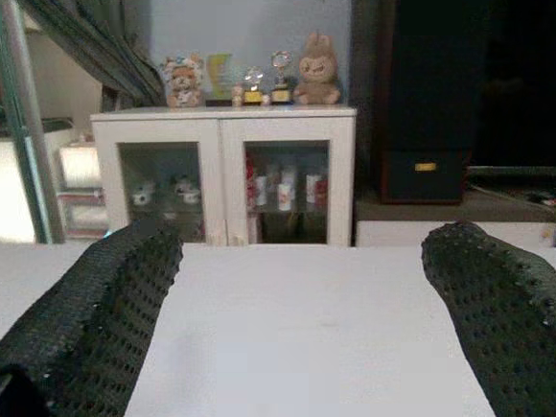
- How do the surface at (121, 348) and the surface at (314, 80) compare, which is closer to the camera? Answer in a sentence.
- The surface at (121, 348) is nearer.
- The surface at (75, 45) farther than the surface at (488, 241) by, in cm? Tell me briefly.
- Roughly 105.9cm farther from the camera.
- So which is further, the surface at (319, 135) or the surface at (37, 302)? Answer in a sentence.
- That's the surface at (319, 135).
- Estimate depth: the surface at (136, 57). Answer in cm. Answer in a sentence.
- The depth is 115.4cm.
